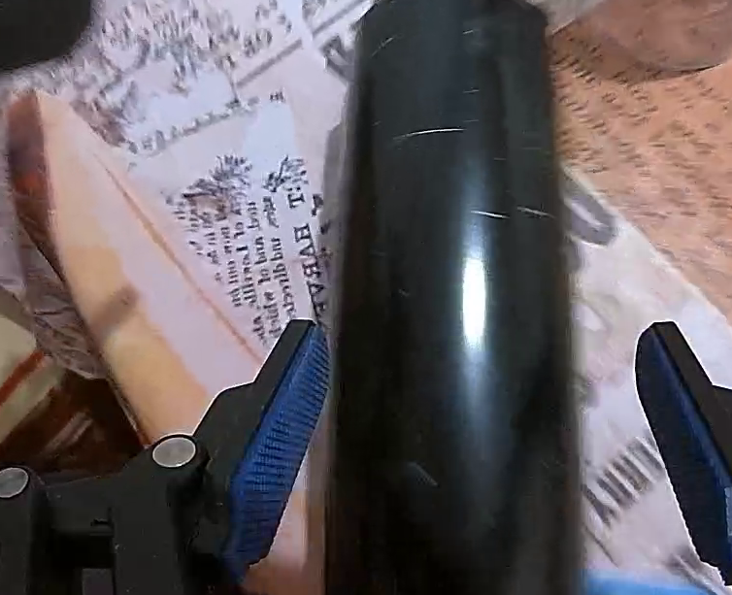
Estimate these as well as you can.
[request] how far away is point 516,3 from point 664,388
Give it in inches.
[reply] 4.5
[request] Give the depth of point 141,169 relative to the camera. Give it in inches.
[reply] 8.7
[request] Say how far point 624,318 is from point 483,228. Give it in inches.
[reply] 2.8
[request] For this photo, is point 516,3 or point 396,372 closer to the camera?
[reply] point 396,372
